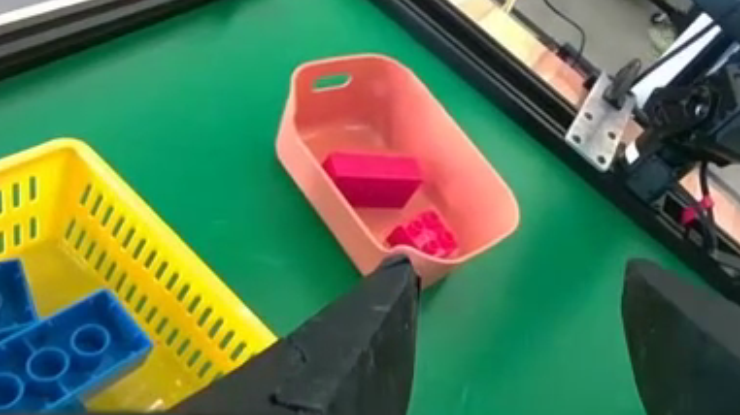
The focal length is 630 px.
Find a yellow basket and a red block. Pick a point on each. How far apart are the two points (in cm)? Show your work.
Yellow basket: at (39, 208), depth: about 28.0 cm
Red block: at (375, 179), depth: about 40.4 cm
Offset across the image: about 13.4 cm
Depth offset = 40.4 - 28.0 = 12.4 cm
Distance = sqrt(offset across the image^2 + depth offset^2) = sqrt(13.4^2 + 12.4^2) = 18.3 cm
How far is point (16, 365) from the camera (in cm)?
22.8
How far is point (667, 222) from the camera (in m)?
0.614
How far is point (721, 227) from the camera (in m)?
0.671
